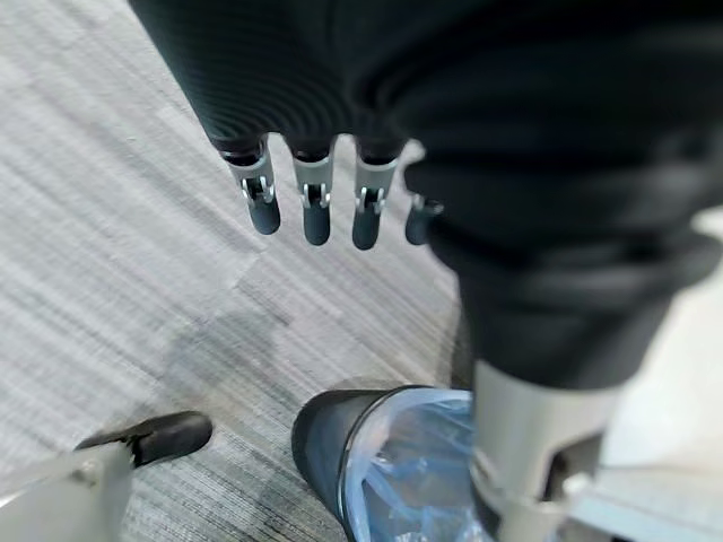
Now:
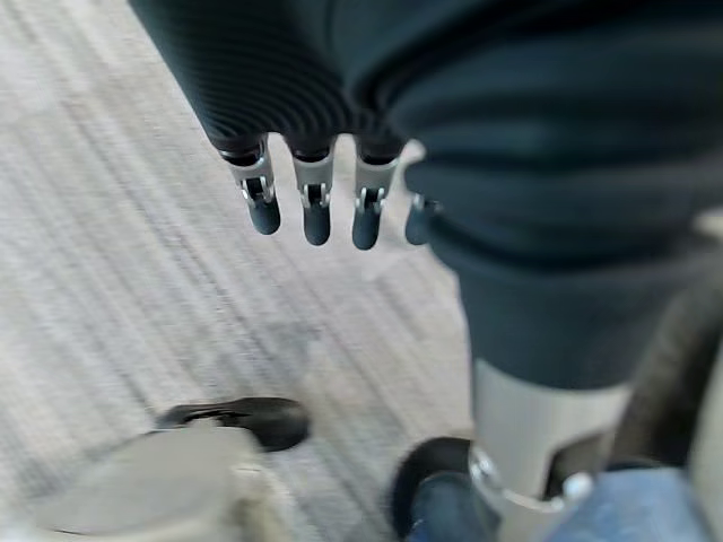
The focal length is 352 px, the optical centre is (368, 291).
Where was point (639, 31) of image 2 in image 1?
on the gripper
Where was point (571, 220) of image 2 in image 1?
on the gripper
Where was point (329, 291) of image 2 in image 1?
[172, 324]
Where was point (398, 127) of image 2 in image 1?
on the gripper
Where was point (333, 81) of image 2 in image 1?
on the gripper
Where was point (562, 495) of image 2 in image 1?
on the gripper
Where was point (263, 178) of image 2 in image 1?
on the gripper
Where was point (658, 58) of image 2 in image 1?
on the gripper
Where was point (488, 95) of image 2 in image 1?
on the gripper
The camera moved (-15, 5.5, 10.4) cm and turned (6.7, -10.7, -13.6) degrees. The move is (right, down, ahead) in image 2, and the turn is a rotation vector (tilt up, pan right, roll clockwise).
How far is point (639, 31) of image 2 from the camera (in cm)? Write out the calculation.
Same point in image 1: it moves with the camera, so can't triangulate
Depth by eye ≈ 3.5 cm
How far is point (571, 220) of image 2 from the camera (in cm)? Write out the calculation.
Same point in image 1: it moves with the camera, so can't triangulate
Depth by eye ≈ 4.1 cm
